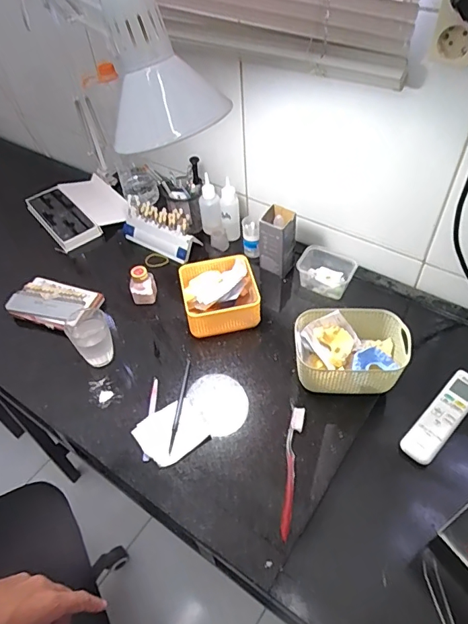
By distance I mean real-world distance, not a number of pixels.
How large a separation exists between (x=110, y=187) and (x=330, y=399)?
77.7cm

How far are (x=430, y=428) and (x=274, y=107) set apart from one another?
64.6cm

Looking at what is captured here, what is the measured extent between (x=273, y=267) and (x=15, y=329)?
1.713 feet

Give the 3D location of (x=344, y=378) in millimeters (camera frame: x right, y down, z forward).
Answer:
(168, 100, 687)

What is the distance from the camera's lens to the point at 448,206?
2.435 feet

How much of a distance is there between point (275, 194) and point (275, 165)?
78 millimetres

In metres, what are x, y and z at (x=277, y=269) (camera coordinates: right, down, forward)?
(0.088, -0.085, 0.918)

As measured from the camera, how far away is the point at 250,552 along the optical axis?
0.596 meters

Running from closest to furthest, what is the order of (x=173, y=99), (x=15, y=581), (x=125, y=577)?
(x=15, y=581) → (x=173, y=99) → (x=125, y=577)

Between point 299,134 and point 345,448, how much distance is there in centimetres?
62.1

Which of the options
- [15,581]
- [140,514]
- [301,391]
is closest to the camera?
[15,581]

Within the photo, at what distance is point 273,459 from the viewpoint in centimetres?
67.4

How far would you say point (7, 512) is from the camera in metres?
1.006

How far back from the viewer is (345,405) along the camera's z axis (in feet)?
2.375

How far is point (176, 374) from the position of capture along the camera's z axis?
0.777 metres

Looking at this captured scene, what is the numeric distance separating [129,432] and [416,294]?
59.3 cm

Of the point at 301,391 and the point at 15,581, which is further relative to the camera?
the point at 301,391

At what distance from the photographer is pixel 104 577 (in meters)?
1.241

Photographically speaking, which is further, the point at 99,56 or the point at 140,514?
the point at 140,514

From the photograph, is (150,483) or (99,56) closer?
(150,483)

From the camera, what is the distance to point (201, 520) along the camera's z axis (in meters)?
0.622

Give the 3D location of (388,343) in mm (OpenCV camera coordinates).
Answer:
(258, 53, 754)

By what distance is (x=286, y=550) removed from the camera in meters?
0.589
